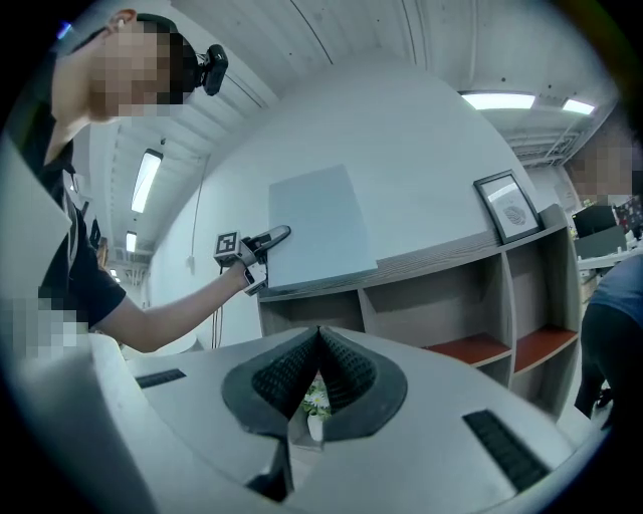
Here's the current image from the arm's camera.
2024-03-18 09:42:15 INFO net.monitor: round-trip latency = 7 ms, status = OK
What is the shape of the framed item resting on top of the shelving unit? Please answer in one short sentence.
The framed item is rectangular.

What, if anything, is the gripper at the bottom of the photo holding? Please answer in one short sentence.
The gripper does not appear to be holding anything.

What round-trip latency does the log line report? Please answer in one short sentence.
The log line reports a round-trip latency of 7 ms.

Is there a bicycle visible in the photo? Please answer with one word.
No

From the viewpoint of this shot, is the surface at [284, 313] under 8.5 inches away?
no

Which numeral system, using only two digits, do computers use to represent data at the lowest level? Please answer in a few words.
The binary system

